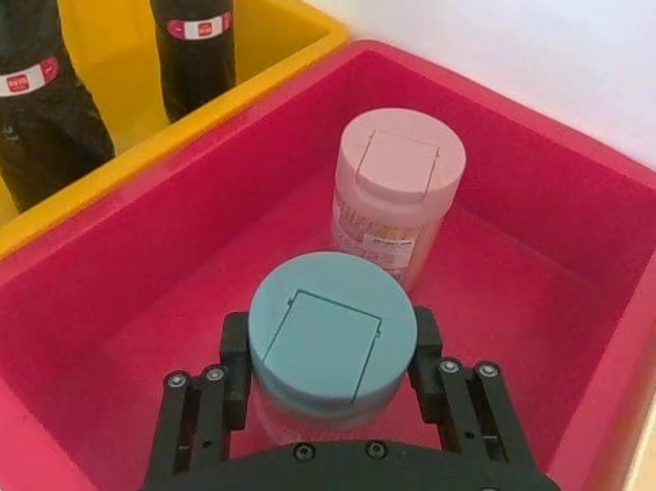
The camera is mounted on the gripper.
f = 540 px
width check, the grey-blue lid located at (332,326) vs 7.3 cm: is it wider
nope
The pink lid located at (399,177): how wide?
about 4.6 cm
Tell me which of the grey-blue lid located at (332,326) and the pink lid located at (399,177) is more distant from the lens.
the pink lid
